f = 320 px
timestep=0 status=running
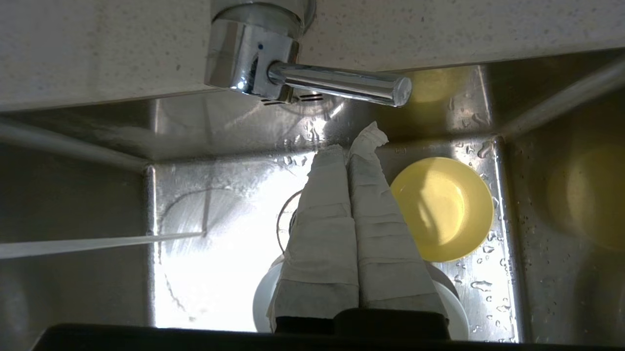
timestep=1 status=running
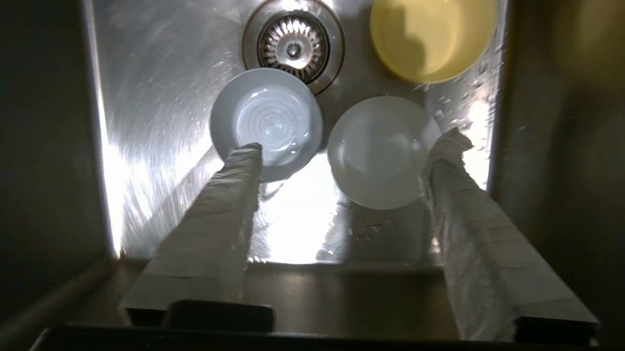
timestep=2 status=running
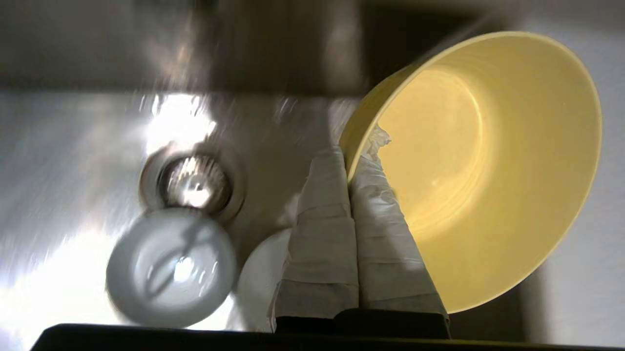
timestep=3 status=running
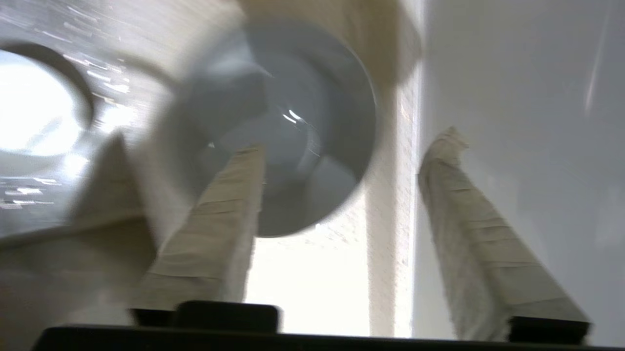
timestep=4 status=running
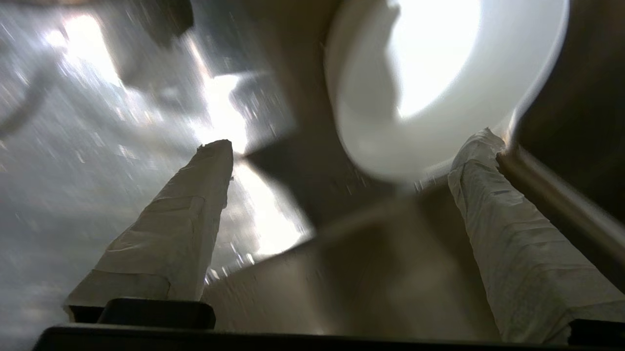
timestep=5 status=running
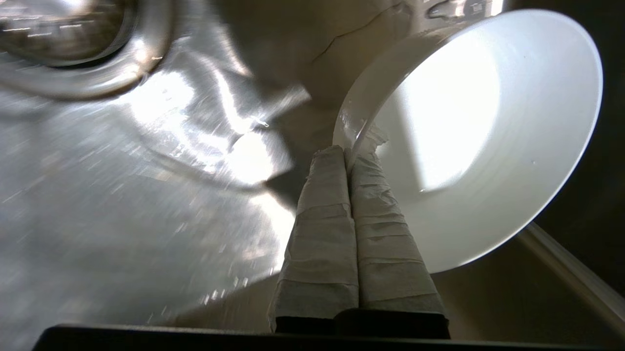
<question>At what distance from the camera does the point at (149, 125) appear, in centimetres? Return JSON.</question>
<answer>{"answer_cm": 20.3}</answer>
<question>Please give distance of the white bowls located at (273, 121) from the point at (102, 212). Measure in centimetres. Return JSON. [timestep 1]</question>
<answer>{"answer_cm": 24.5}</answer>
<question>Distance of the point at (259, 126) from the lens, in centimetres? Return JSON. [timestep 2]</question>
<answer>{"answer_cm": 39.5}</answer>
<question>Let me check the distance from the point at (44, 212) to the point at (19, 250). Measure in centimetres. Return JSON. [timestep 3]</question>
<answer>{"answer_cm": 5.0}</answer>
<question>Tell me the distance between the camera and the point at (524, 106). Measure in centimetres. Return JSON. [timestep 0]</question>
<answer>{"answer_cm": 29.3}</answer>
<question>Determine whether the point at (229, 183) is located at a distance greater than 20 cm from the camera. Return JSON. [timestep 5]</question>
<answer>{"answer": true}</answer>
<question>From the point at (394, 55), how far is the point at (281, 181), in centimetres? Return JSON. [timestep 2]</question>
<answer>{"answer_cm": 19.7}</answer>
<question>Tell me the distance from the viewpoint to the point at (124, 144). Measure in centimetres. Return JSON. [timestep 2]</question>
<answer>{"answer_cm": 34.7}</answer>
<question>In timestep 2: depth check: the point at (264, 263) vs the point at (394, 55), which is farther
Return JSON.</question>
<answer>{"answer": "point at (264, 263)"}</answer>
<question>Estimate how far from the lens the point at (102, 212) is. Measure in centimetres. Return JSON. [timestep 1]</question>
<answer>{"answer_cm": 39.2}</answer>
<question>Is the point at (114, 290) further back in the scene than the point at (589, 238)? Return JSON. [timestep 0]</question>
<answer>{"answer": true}</answer>
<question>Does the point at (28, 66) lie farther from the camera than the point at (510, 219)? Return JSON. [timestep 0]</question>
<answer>{"answer": false}</answer>
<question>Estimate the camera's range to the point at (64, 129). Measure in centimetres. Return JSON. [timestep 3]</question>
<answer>{"answer_cm": 35.1}</answer>
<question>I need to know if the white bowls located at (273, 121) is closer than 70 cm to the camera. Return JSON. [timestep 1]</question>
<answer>{"answer": true}</answer>
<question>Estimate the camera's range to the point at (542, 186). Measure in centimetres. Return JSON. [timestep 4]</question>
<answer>{"answer_cm": 27.1}</answer>
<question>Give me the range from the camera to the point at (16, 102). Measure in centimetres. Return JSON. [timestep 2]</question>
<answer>{"answer_cm": 31.5}</answer>
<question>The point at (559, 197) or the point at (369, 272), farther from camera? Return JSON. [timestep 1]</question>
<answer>{"answer": "point at (369, 272)"}</answer>
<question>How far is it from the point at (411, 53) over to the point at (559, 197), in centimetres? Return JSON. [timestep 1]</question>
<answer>{"answer_cm": 20.4}</answer>
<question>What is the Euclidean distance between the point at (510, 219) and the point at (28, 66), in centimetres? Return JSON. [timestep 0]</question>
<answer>{"answer_cm": 49.5}</answer>
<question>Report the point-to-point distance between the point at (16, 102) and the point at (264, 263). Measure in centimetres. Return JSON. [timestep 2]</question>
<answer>{"answer_cm": 30.8}</answer>
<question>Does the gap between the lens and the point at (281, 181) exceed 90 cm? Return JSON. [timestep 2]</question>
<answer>{"answer": false}</answer>
